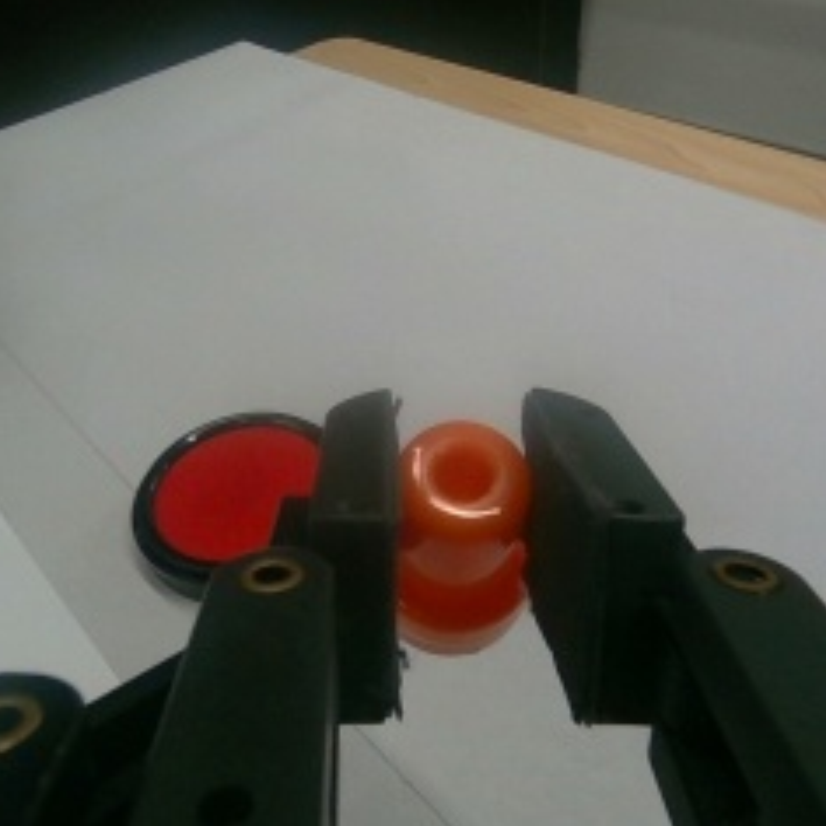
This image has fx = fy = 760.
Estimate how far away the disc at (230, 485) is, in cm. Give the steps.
Actual size: about 6.5 cm
Edge pixels: (141, 550), (312, 428)
Apparent size = sqrt((312 - 141)^2 + (550 - 428)^2) = 210 px
Distance = focal length * actual size / apparent size = 760 * 6.5 / 210 = 23.5 cm
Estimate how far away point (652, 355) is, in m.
0.285
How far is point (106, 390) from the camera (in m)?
0.299
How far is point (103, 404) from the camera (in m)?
0.292
